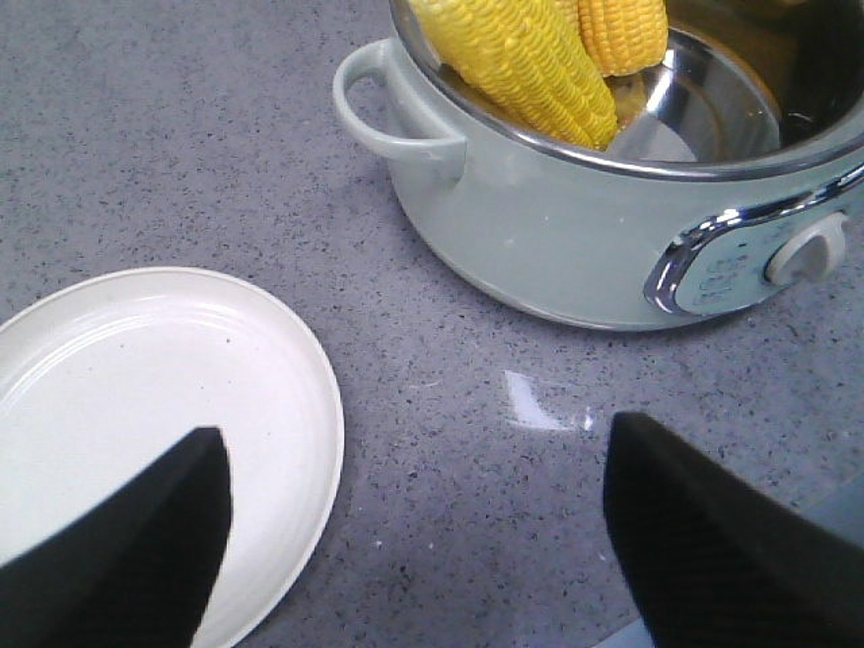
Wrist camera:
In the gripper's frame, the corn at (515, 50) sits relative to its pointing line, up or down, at 65 mm up.
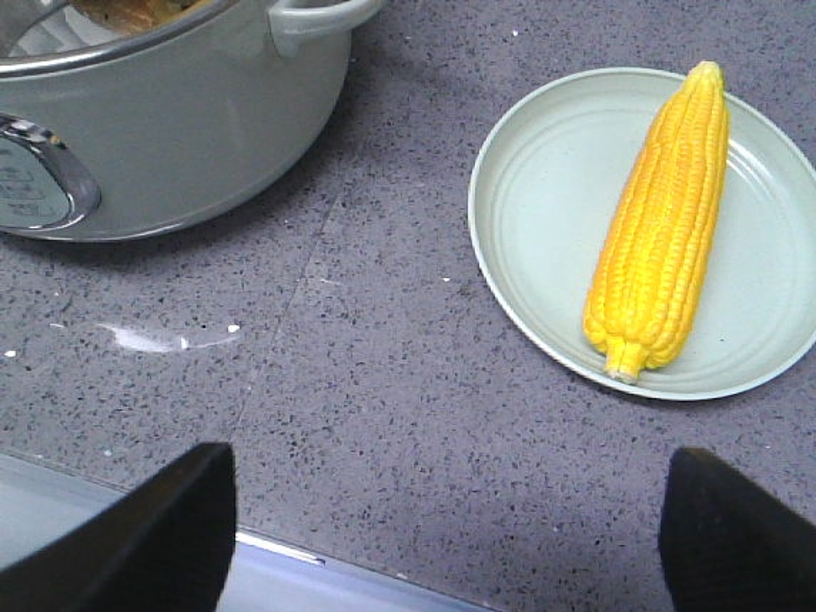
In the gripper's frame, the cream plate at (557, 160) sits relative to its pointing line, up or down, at 12 mm up.
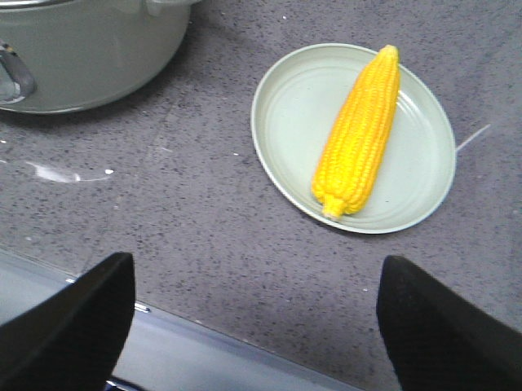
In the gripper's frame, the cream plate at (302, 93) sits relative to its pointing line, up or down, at 11 mm up.
